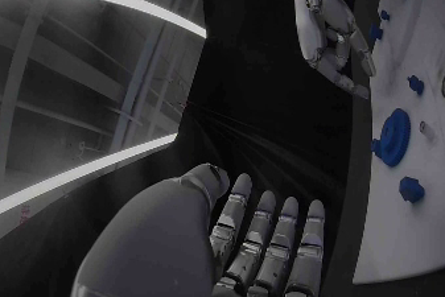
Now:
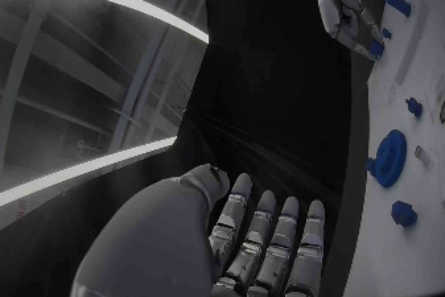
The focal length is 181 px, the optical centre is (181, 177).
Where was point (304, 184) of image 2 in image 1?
[309, 174]
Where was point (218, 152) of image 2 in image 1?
[220, 145]
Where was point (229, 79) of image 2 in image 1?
[228, 73]
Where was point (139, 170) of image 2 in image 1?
[140, 170]
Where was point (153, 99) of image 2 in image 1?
[153, 97]
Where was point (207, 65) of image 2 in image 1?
[206, 59]
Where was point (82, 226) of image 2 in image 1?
[85, 227]
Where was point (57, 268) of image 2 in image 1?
[61, 271]
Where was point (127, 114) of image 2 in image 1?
[127, 113]
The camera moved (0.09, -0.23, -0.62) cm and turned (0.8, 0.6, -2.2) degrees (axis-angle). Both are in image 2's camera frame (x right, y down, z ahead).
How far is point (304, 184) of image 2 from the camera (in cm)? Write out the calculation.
In image 1: (309, 174)
Lens distortion: too large to triangulate
Estimated depth ≈ 87.1 cm
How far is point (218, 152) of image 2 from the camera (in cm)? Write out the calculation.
In image 1: (220, 145)
Lens distortion: too large to triangulate
Estimated depth ≈ 112.7 cm
